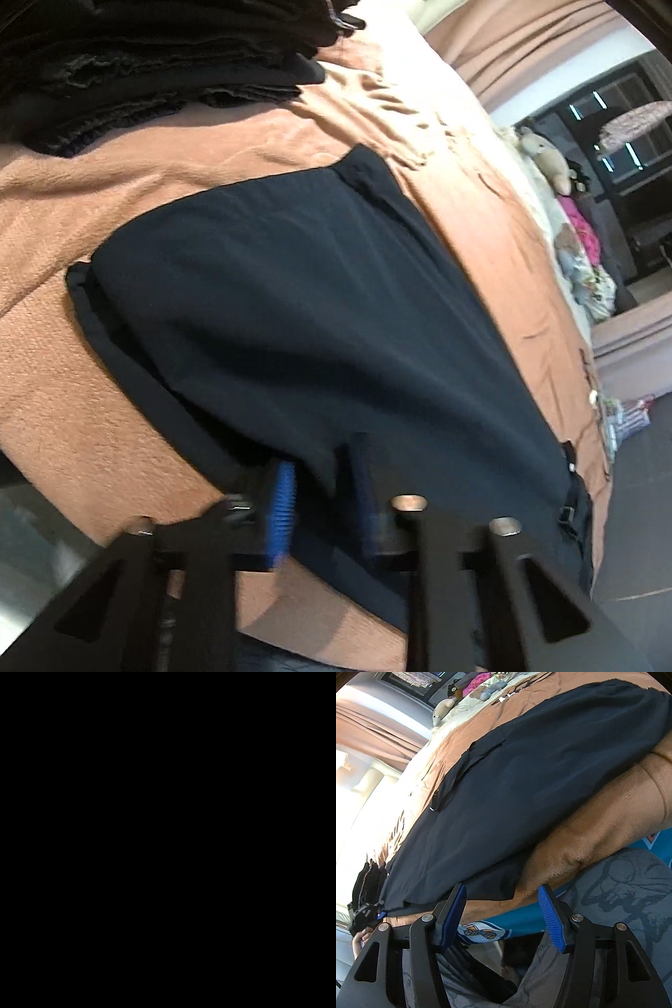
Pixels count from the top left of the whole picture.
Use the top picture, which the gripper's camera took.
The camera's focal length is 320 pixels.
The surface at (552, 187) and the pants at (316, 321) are 1.65 meters apart.
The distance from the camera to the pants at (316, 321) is 0.12 meters.
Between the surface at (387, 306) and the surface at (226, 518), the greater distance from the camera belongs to the surface at (387, 306).
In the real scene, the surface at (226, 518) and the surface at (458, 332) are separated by 0.19 meters, point to point.
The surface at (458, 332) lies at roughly 0.22 meters from the camera.
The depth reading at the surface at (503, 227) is 0.50 meters.
